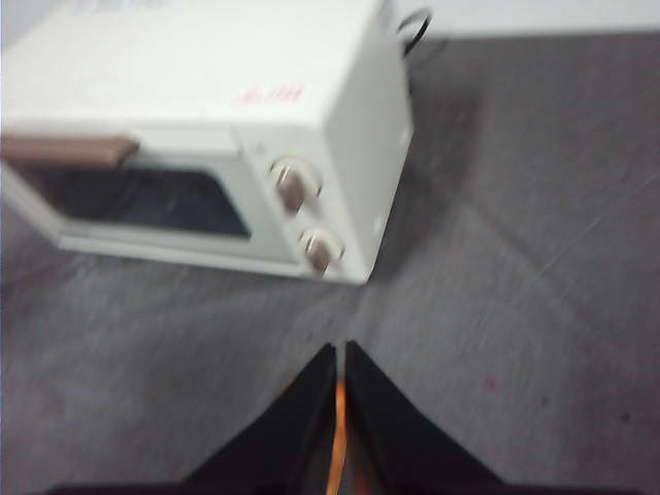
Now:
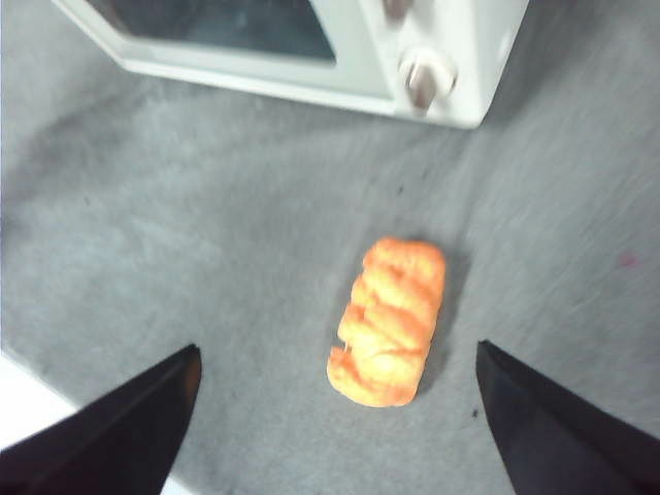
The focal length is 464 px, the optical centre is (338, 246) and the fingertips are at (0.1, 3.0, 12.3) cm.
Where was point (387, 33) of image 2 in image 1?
[287, 218]
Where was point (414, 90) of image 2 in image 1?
[311, 257]
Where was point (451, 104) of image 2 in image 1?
[342, 267]
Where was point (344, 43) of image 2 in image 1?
[257, 225]
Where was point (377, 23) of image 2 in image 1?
[280, 211]
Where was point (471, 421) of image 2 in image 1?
out of view
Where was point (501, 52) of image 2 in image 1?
[376, 230]
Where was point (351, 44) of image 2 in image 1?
[262, 225]
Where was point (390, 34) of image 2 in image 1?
[290, 219]
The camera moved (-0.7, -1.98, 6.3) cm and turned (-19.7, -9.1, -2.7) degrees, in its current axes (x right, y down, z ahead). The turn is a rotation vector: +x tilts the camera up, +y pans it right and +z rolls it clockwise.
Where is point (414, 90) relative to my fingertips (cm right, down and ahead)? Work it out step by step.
In image 1: (311, 257)
Lens distortion: small
Without the rotation = (311, 257) rotated by (19.7, 9.1, 2.7) degrees = (390, 92)
Shift in x = 390 − 414 = -24 px
Pixels from centre = 390 − 338 = 52 px
Depth = (focal length × move right − pixels from centre × move ahead) / shift = (464 × (-0.7) − 52 × 6.3) / (-24) = (-324.8 − 327.6) / (-24) = -652.4 / (-24) = 27.2 cm
Right of the camera = (x − centre x) × depth / focal length = (414 − 338) × 27.2 / 464 = 4.5 cm
Down from the camera = (y − centre y) × depth / focal length = (90 − 246) × 27.2 / 464 = -9.1 cm
Offset = (right, down, depth) − fingertips = (4.5, -9.1, 27.2) − (0.1, 3.0, 12.3) = (4.4, -12.1, 14.9) cm
If I closed now, would that point be between the fingertips? no
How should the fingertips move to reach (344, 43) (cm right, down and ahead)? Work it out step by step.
In image 1: (257, 225)
Lens distortion: small, but the parallax is too slight for a reliable depth
Estimated depth ≈ 30.2 cm
Right of the camera = (x − centre x) × depth / focal length = (344 − 338) × 30.2 / 464 = 0.4 cm
Down from the camera = (y − centre y) × depth / focal length = (43 − 246) × 30.2 / 464 = -13.2 cm
Offset = (right, down, depth) − fingertips = (0.4, -13.2, 30.2) − (0.1, 3.0, 12.3) = (0.3, -16.2, 17.9) cm
If I closed now, would that point be between the fingertips? no
